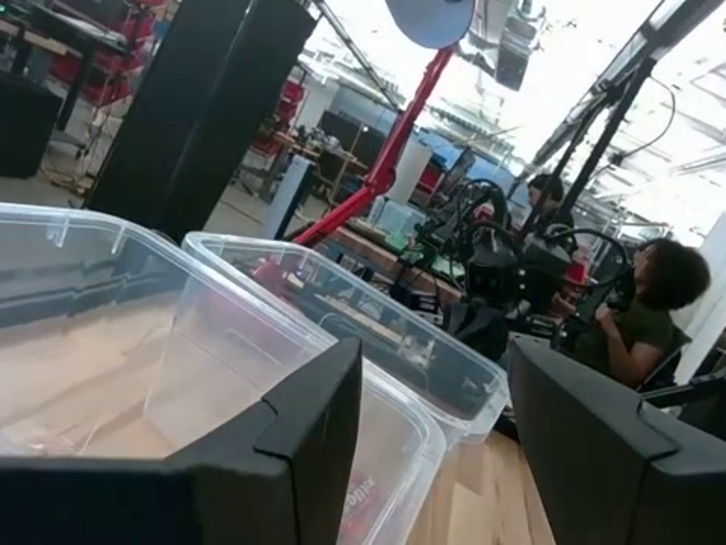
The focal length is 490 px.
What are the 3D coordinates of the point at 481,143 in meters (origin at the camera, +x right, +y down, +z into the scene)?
(1.228, -1.330, 4.975)

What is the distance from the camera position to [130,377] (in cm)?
43.2

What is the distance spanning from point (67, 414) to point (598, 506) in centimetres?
38.7

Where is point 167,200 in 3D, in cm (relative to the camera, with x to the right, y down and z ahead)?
(-118.5, -43.6, 306.9)

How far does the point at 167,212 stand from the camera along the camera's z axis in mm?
3114

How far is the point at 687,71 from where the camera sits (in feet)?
12.188

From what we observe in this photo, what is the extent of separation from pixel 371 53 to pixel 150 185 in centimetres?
298.3

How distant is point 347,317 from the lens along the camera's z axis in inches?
18.97

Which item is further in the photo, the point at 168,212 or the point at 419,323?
the point at 168,212

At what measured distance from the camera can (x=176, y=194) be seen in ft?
10.202

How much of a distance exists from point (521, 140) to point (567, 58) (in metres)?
0.893

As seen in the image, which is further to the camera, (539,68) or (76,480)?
(539,68)

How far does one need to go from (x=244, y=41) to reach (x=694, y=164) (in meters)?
4.318

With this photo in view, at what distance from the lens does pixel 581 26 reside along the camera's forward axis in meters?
3.795

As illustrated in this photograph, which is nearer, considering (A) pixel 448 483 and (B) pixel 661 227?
(A) pixel 448 483

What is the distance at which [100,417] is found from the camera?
0.372m

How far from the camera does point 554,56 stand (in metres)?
4.265

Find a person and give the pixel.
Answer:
(651, 305)
